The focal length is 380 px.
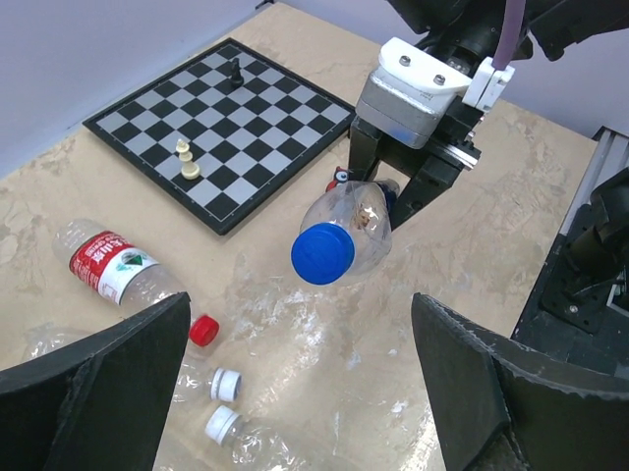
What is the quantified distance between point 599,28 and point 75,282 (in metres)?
0.565

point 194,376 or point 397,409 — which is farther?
point 397,409

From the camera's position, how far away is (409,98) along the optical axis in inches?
7.61

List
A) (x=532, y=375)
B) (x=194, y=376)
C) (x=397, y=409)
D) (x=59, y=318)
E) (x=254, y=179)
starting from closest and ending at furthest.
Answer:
(x=532, y=375) < (x=194, y=376) < (x=397, y=409) < (x=59, y=318) < (x=254, y=179)

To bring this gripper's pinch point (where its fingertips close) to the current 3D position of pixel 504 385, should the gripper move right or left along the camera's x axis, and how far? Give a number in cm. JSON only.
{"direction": "right", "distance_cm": 4.5}

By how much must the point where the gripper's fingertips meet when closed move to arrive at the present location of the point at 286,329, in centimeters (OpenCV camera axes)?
(-3.3, 8.3, 30.7)

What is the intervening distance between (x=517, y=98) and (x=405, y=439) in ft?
2.051

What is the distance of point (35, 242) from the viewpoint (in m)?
0.502

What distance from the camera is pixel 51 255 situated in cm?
49.3

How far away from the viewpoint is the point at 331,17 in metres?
0.818

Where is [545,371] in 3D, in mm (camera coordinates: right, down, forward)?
(44, 26, 74)

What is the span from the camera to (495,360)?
0.082 metres

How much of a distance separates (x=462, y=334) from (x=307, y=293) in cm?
38.7

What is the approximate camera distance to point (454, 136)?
234mm

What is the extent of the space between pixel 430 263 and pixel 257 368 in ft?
0.847

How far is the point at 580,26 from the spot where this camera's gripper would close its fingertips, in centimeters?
23.9

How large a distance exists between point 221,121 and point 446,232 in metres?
0.384

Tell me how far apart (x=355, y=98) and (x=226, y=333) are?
461 millimetres

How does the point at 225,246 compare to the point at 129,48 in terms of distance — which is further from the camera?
the point at 129,48

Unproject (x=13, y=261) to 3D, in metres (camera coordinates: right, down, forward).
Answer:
(-0.395, 0.029, 0.486)

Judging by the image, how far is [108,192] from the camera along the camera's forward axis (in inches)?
21.59

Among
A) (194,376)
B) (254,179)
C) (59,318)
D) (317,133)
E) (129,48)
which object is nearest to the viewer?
(194,376)

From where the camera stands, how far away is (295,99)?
25.17 inches

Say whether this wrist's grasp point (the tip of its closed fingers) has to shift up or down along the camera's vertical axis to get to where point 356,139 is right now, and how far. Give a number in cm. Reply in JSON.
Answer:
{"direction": "up", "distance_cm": 9.7}

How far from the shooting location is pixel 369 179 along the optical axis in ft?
1.024

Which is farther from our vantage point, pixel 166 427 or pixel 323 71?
pixel 323 71

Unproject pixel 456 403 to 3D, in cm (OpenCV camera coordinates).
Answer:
(3.6, 4.4, 10.1)
